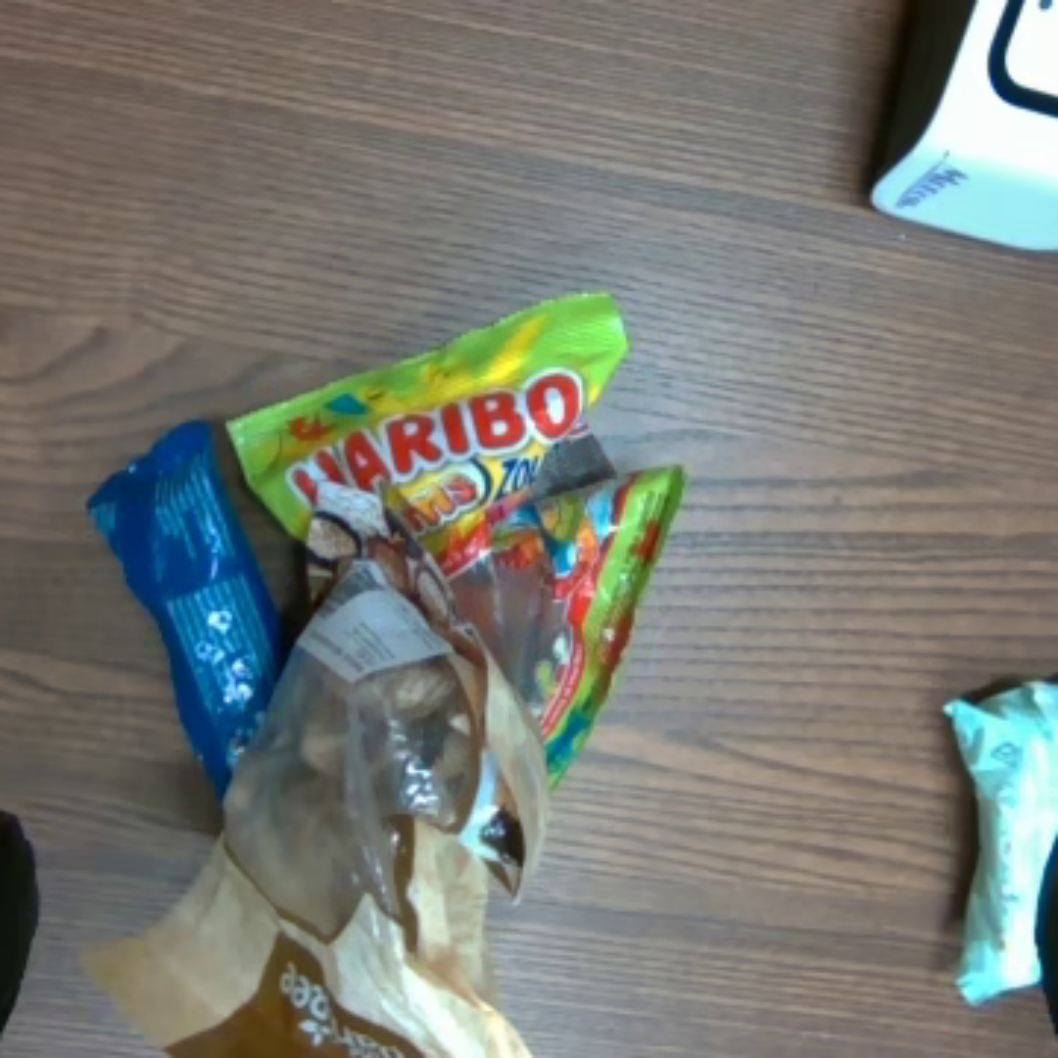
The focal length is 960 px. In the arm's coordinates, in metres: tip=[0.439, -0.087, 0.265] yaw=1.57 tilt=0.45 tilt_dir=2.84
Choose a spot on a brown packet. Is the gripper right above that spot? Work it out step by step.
Brown packet: pixel (315, 956)
Spot straight below the gripper: (431, 623)
Offset right in the image ≈ -0.034 m
Offset up in the image ≈ -0.093 m
Image right, in the arm's axes = (cos(yaw), sin(yaw)) = (cos(1.57), sin(1.57)) = (0.001, 1.000)
Image up, in the arm's axes = (-sin(yaw), cos(yaw)) = (-1.000, 0.001)
Move = offset right × image right + offset up × image up = -0.034 × (0.001, 1.000) + (-0.093) × (-1.000, 0.001) = (0.093, -0.034) m
Goal = tip + move = (0.439, -0.087) + (0.093, -0.034) = (0.532, -0.121) m
Length of the move = √(0.093² + (-0.034)²) = 0.099 m
Lined up (within 0.02 m)? 0.099 ≥ 0.02, so no
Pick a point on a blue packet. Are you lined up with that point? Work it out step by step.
Blue packet: pixel (163, 515)
Spot straight below the gripper: (431, 623)
Offset right in the image ≈ -0.084 m
Offset up in the image ≈ 0.032 m
Image right, in the arm's axes = (cos(yaw), sin(yaw)) = (cos(1.57), sin(1.57)) = (0.001, 1.000)
Image up, in the arm's axes = (-sin(yaw), cos(yaw)) = (-1.000, 0.001)
Move = offset right × image right + offset up × image up = -0.084 × (0.001, 1.000) + 0.032 × (-1.000, 0.001) = (-0.032, -0.084) m
Goal = tip + move = (0.439, -0.087) + (-0.032, -0.084) = (0.407, -0.171) m
Length of the move = √((-0.032)² + (-0.084)²) = 0.090 m
Lined up (within 0.02 m)? 0.090 ≥ 0.02, so no
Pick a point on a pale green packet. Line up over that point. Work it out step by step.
Pale green packet: pixel (1053, 736)
Spot straight below the gripper: (431, 623)
Offset right in the image ≈ 0.236 m
Offset up in the image ≈ -0.050 m
Image right, in the arm's axes = (cos(yaw), sin(yaw)) = (cos(1.57), sin(1.57)) = (0.001, 1.000)
Image up, in the arm's axes = (-sin(yaw), cos(yaw)) = (-1.000, 0.001)
Move = offset right × image right + offset up × image up = 0.236 × (0.001, 1.000) + (-0.050) × (-1.000, 0.001) = (0.050, 0.236) m
Goal = tip + move = (0.439, -0.087) + (0.050, 0.236) = (0.489, 0.149) m
Length of the move = √(0.050² + 0.236²) = 0.241 m
Lined up before the move (within 0.02 m)? 0.241 ≥ 0.02, so no
